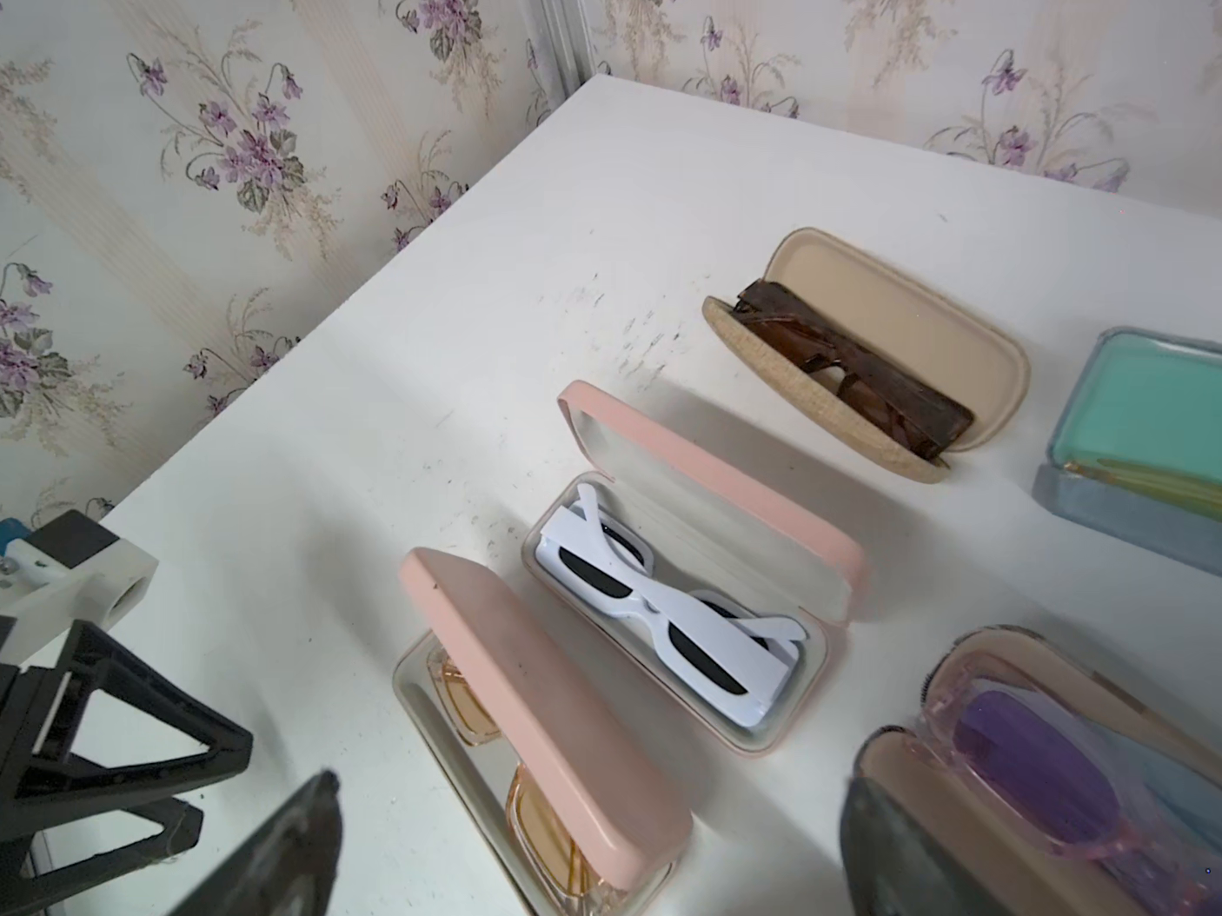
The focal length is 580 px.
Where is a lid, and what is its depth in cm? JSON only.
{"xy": [620, 809], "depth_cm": 21.1}
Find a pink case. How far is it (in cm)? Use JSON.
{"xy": [760, 548], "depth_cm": 26.7}
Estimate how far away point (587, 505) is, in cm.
33.8
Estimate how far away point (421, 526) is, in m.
0.387
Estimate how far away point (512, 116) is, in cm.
63.8
